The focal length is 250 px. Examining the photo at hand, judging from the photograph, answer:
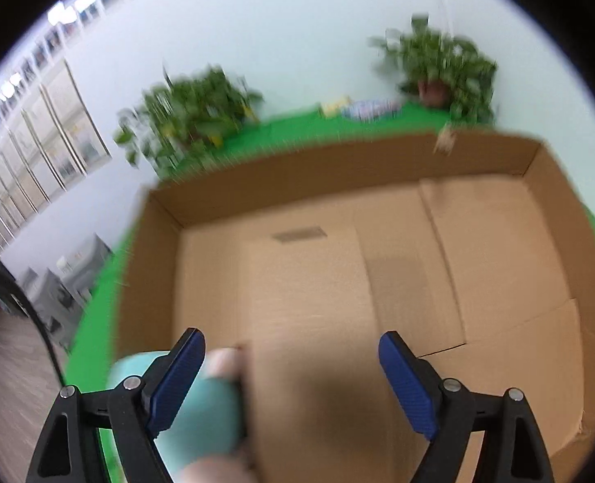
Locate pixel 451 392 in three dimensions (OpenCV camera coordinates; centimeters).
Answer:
(5.2, 4.8, 6.0)

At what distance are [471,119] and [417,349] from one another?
81.4 centimetres

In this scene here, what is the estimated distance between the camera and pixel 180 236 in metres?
0.26

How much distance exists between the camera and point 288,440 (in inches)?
4.34

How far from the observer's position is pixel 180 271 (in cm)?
24.7

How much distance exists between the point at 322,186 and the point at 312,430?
0.718 ft

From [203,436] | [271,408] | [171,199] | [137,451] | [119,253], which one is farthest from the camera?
[119,253]

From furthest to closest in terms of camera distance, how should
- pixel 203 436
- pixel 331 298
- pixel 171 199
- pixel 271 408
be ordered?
pixel 171 199 > pixel 331 298 > pixel 271 408 > pixel 203 436

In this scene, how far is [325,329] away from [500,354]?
0.17 metres

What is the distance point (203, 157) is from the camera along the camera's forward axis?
0.71 metres

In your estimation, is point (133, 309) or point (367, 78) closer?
point (133, 309)

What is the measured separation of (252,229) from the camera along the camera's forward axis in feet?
0.86

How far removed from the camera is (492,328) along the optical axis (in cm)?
16.6

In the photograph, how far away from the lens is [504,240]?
0.656 feet

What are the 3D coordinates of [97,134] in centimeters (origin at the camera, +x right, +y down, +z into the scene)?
(-108.8, -62.7, 96.4)

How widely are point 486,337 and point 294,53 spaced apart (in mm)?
1103

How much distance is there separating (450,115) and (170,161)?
94.6 cm

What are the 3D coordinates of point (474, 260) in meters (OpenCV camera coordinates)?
(0.171, 0.014, 0.199)

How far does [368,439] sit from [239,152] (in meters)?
0.79

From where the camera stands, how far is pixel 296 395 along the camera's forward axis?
0.407 feet

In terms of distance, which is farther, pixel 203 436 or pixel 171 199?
pixel 171 199

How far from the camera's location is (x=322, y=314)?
0.482ft
